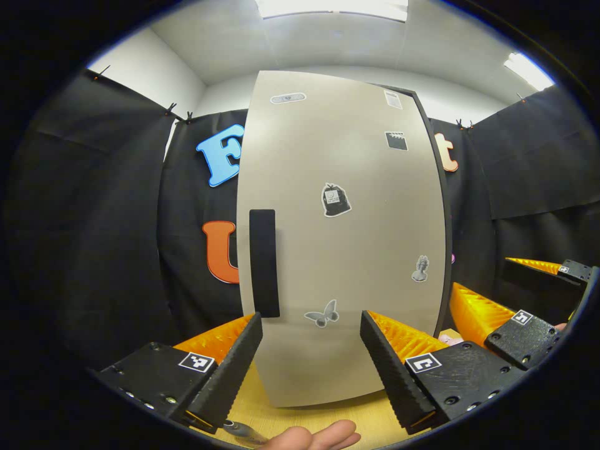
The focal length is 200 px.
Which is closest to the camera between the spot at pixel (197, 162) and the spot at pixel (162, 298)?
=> Pretty sure it's the spot at pixel (162, 298).
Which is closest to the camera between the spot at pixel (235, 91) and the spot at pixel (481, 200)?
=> Pretty sure it's the spot at pixel (481, 200).
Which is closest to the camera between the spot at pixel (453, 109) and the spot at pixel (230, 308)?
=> Pretty sure it's the spot at pixel (230, 308).
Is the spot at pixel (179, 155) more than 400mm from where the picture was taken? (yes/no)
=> Yes
